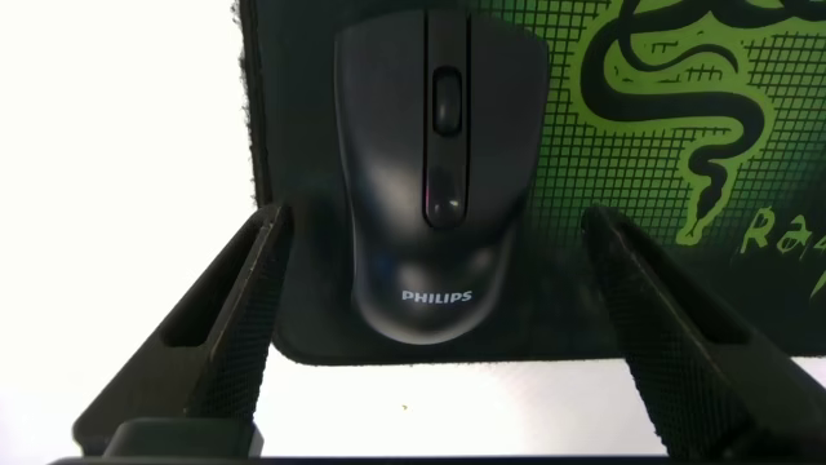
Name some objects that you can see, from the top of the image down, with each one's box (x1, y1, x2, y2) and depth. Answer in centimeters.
1. black green mouse pad: [240, 0, 826, 364], 14.2 cm
2. black computer mouse: [334, 10, 549, 345], 10.1 cm

